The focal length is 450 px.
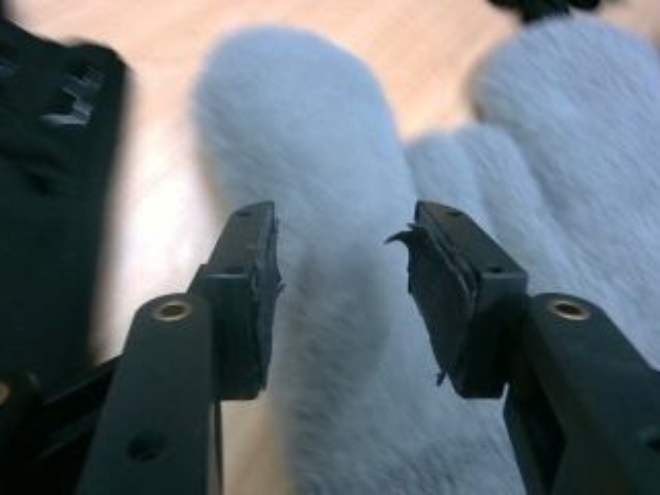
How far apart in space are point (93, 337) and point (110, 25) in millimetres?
145

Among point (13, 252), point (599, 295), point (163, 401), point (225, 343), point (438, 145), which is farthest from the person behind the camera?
point (438, 145)

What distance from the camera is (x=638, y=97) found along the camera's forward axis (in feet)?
0.634

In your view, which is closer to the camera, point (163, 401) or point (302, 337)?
point (163, 401)

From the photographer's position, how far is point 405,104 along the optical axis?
21.4 cm

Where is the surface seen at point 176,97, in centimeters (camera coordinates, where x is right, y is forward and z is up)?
(-6.6, 19.0, 6.4)

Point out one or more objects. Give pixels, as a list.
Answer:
- mitten [312, 186]

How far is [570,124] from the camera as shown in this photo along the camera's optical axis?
187mm

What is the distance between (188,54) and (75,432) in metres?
0.184

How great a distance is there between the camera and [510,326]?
7.9 cm

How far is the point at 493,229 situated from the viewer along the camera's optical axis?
0.552 feet

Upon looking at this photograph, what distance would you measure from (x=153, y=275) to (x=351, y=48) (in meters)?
0.146

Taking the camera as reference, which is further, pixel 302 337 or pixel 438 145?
pixel 438 145

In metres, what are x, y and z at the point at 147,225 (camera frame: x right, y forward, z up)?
(-0.068, 0.164, 0.008)

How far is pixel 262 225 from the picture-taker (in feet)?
0.314

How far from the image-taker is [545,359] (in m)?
0.065

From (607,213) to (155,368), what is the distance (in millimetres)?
169

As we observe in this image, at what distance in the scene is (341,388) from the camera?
0.452 ft
